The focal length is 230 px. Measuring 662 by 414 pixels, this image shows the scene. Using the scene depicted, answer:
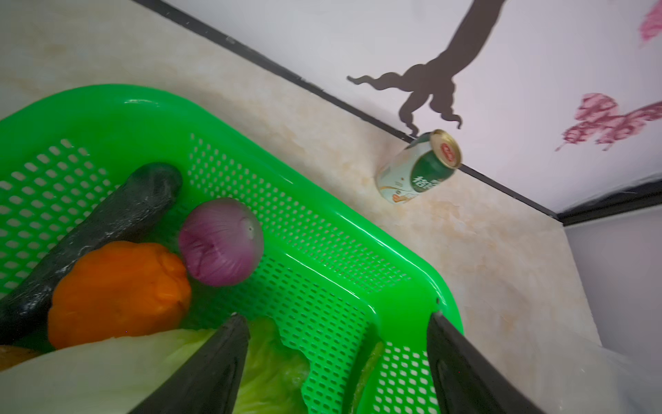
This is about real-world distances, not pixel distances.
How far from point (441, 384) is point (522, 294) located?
1.633ft

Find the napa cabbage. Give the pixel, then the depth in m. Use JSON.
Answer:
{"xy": [90, 366], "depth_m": 0.118}

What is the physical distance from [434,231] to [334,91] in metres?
0.293

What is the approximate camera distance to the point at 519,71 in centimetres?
37.6

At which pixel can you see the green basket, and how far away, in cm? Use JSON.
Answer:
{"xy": [286, 183], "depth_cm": 20.7}

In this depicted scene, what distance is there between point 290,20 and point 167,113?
0.248 meters

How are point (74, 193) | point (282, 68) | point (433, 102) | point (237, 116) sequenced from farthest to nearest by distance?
point (433, 102) > point (282, 68) > point (237, 116) > point (74, 193)

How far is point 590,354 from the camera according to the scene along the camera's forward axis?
473 millimetres

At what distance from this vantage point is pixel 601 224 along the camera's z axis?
61.0cm

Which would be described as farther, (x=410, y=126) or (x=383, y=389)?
(x=410, y=126)

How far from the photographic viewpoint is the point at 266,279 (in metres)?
0.251

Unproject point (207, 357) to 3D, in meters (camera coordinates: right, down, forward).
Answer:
(-0.038, 0.045, 0.069)

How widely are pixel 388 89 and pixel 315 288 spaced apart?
0.339m

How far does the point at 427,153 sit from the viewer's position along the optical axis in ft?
0.938

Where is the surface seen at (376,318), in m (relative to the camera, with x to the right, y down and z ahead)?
(0.053, 0.144, 0.291)

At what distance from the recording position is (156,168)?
0.206 meters

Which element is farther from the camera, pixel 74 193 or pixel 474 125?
pixel 474 125

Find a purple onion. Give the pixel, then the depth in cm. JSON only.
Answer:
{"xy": [220, 242], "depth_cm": 18.7}

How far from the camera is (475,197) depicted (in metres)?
0.490

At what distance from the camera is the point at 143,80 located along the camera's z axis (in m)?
0.272
